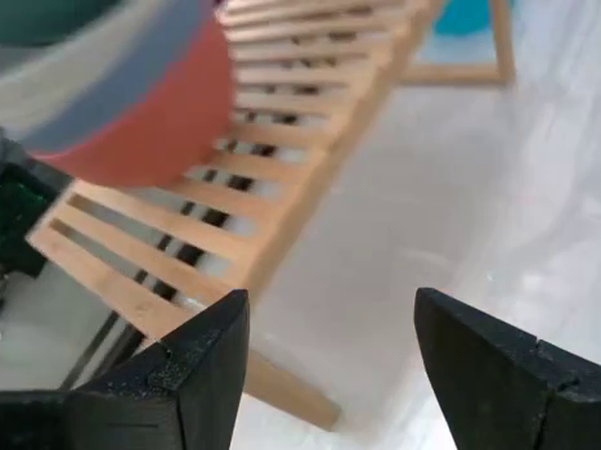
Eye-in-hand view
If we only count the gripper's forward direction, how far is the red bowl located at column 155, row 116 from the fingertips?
5.5in
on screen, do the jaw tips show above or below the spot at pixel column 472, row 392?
Above
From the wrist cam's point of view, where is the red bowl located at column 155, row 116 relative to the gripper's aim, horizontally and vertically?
Left by 3.4in; up by 1.5in
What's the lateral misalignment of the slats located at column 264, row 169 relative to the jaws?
Left by 1.1in
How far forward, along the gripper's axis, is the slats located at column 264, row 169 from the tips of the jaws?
6.3in
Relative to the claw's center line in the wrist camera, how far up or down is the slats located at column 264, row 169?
Up by 0.2in
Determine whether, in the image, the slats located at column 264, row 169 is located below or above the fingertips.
Above
